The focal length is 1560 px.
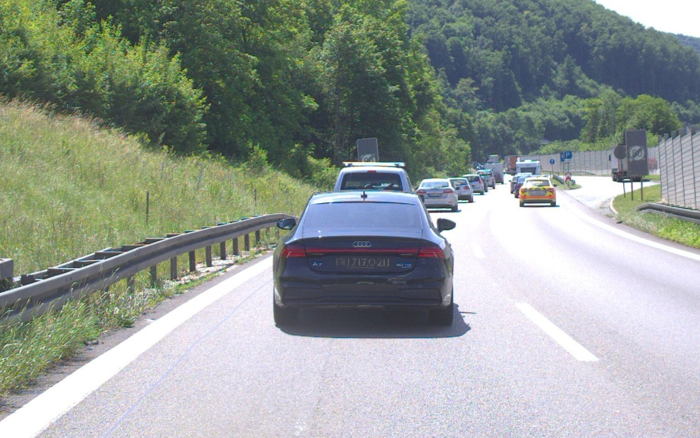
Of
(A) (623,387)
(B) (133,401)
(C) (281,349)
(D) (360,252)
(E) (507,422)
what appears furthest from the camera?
(D) (360,252)

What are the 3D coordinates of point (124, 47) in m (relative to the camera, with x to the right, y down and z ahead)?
(-9.65, -7.29, 66.56)

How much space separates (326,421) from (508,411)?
51.8 inches

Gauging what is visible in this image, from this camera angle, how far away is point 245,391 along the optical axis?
11399 mm

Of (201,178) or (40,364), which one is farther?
(201,178)

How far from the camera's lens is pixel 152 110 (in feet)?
220

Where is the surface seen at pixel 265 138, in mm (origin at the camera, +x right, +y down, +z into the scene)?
(-4345, -4111, 79817)

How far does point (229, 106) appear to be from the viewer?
252ft

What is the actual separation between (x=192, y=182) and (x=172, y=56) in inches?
763

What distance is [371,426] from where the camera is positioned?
9.72 meters

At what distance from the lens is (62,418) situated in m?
10.0

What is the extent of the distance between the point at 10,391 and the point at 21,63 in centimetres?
5177

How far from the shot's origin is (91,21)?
67.1 metres

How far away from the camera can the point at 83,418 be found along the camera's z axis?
32.8 ft

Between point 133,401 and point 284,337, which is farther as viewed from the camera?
point 284,337

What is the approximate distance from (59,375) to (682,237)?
28162 mm

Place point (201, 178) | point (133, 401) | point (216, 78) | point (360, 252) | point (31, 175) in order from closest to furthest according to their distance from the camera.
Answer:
point (133, 401), point (360, 252), point (31, 175), point (201, 178), point (216, 78)

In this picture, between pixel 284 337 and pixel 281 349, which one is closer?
pixel 281 349

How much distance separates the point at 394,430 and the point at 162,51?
61.3 m

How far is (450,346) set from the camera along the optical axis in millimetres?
14499

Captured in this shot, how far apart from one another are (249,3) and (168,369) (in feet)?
217

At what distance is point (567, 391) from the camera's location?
11.4m

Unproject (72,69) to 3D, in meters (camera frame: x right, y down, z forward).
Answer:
(-11.53, -6.13, 64.53)
